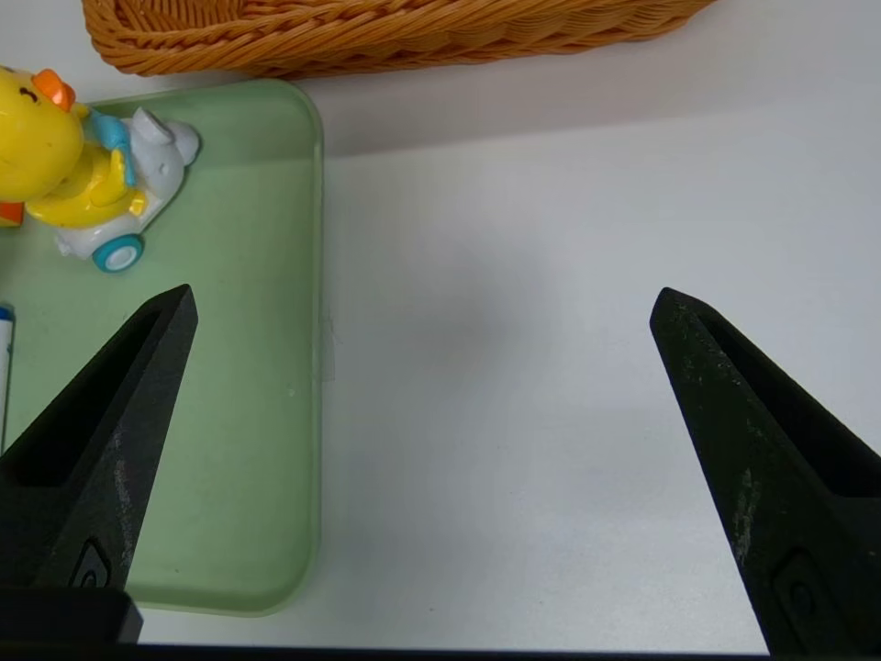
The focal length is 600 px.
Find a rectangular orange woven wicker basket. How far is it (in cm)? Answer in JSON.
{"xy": [261, 38], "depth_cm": 22.6}
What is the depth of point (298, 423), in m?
0.291
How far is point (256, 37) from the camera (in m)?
0.227
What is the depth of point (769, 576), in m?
0.086
